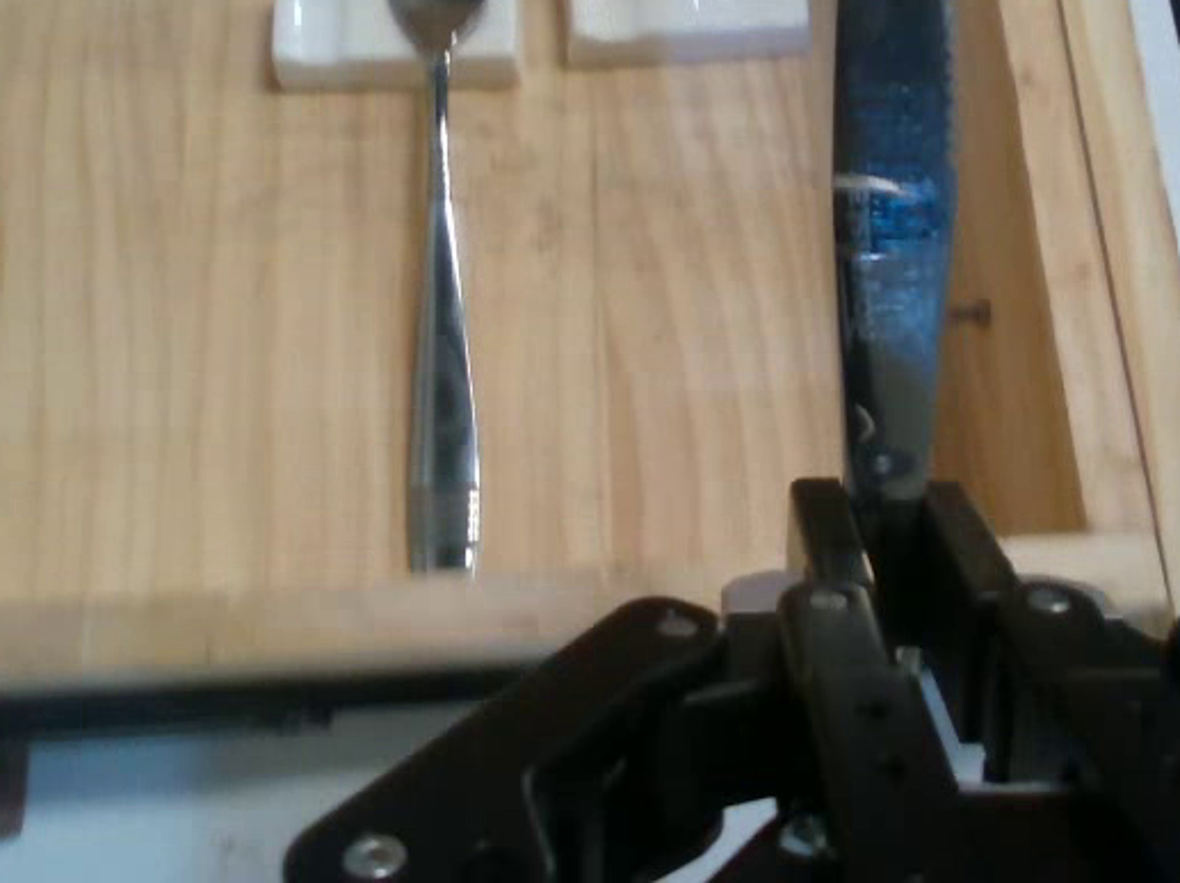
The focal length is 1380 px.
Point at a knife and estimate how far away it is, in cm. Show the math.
Location: (895, 28)
Opposite edges: (836, 148), (950, 148)
Apparent size = 950 − 836 = 114 px
True size ≈ 1.4 cm
Depth = focal length × true size / apparent size = 1380 × 1.4 / 114 = 16.9 cm
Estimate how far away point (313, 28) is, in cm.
41.5
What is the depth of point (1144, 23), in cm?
40.7
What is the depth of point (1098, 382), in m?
0.307
